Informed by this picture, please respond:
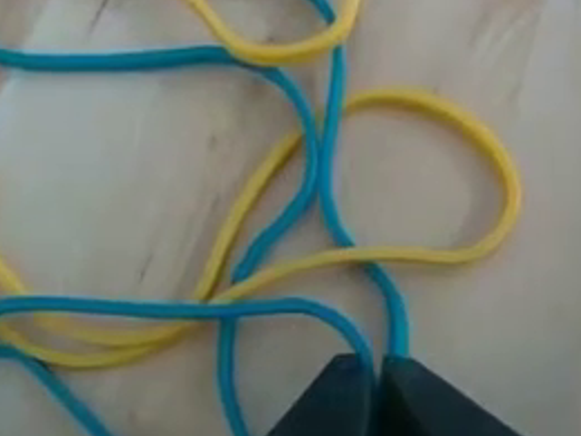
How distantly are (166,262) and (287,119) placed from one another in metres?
0.032

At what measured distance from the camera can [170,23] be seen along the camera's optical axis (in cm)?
13.7

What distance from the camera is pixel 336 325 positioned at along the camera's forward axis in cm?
11.2

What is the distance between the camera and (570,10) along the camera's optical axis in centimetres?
13.0

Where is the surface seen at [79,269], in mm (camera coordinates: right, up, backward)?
(-34, -9, -120)

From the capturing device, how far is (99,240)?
0.121 meters

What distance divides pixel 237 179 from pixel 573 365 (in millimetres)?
61

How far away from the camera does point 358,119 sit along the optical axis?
4.96 inches

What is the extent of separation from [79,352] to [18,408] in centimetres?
1.2

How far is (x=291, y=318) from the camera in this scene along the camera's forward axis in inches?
4.46

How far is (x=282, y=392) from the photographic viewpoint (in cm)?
10.9

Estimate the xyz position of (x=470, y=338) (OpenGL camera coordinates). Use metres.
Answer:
(0.027, -0.018, -0.109)

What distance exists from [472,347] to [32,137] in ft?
0.272

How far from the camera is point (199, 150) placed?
0.414 ft

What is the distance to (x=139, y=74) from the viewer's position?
133 millimetres

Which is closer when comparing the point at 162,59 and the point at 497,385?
the point at 497,385

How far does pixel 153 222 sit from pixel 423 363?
4.9cm

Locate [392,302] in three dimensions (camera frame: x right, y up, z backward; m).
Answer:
(0.016, -0.013, -0.111)

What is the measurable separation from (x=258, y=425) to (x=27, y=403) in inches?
1.42
